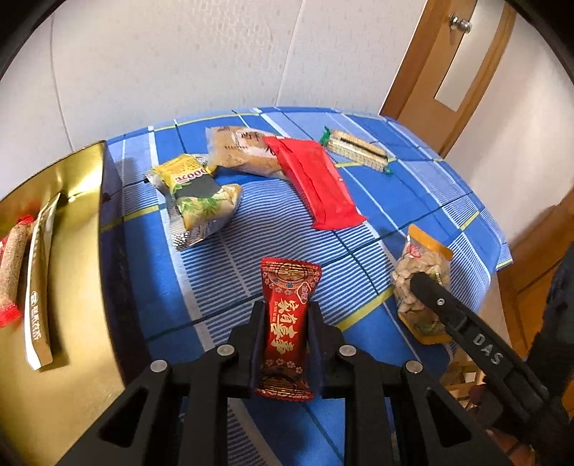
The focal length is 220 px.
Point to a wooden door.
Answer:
(448, 72)

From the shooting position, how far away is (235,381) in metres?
0.062

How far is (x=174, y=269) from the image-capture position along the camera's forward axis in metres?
0.144

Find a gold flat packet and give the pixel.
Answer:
(39, 286)

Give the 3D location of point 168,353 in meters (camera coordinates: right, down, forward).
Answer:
(-0.073, 0.065, 0.112)

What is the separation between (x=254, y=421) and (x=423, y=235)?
0.619 ft

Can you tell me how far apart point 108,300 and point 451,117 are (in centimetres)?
141.7

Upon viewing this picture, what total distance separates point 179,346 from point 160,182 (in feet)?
0.452

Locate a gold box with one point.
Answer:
[68,258]

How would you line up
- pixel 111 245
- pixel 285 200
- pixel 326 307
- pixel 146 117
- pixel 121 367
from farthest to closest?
1. pixel 146 117
2. pixel 285 200
3. pixel 326 307
4. pixel 111 245
5. pixel 121 367

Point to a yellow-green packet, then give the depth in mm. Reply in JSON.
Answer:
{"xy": [197, 193], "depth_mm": 144}

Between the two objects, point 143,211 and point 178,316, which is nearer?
point 178,316

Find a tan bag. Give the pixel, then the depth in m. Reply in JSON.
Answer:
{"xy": [240, 151], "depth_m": 0.186}

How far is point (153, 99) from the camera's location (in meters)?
0.237

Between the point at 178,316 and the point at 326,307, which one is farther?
the point at 326,307

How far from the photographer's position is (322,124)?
324 mm

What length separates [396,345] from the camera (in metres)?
0.145

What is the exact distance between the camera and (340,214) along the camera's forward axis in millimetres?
194

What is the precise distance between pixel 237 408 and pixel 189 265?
0.102 metres

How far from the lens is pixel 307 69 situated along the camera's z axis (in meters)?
0.327

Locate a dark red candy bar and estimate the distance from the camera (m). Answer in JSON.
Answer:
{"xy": [288, 315], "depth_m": 0.106}

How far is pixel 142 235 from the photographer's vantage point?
152mm

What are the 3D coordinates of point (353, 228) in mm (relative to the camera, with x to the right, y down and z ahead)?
(64, -20, 201)
